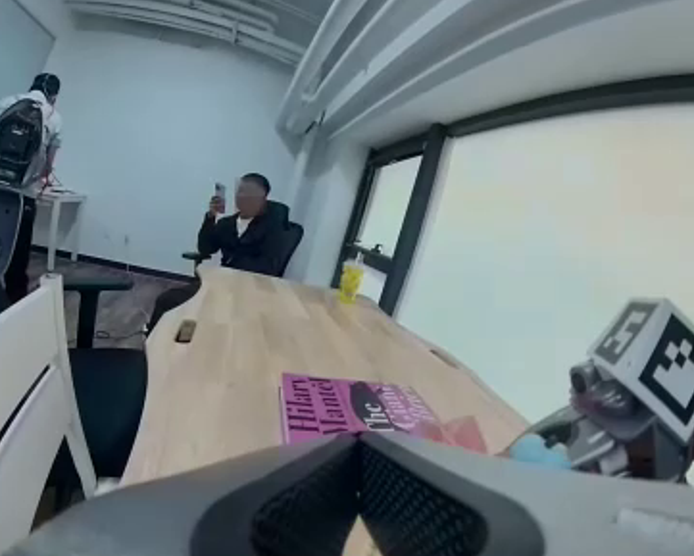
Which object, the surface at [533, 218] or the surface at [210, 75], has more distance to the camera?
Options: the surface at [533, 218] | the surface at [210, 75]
the surface at [210, 75]

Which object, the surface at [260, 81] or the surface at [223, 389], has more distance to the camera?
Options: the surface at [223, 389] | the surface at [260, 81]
the surface at [260, 81]

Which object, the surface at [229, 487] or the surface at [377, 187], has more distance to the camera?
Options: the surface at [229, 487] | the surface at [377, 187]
the surface at [377, 187]

